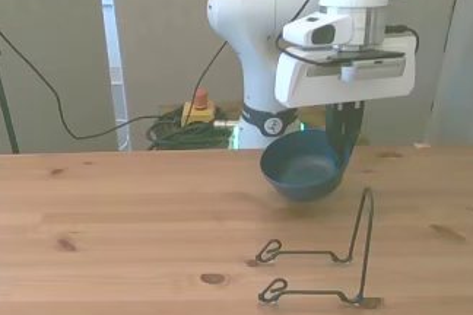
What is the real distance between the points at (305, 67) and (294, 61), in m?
0.021
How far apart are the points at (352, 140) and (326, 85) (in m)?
0.099
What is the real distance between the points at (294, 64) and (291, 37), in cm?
3.8
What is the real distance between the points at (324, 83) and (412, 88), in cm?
13.5
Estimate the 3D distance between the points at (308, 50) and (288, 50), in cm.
4.0
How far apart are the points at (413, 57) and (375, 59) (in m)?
0.057
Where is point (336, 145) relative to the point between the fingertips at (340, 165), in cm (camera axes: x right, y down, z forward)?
-1.3, -2.8, -2.4
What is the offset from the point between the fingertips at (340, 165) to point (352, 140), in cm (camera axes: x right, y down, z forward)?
1.0, -3.4, -2.4
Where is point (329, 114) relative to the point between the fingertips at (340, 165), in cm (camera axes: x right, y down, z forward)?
-2.4, -7.0, -3.0
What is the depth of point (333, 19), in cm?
71.5
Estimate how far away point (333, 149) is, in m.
0.815
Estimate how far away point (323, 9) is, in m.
0.728
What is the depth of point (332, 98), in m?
0.759
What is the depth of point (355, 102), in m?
0.779
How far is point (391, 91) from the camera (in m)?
0.779
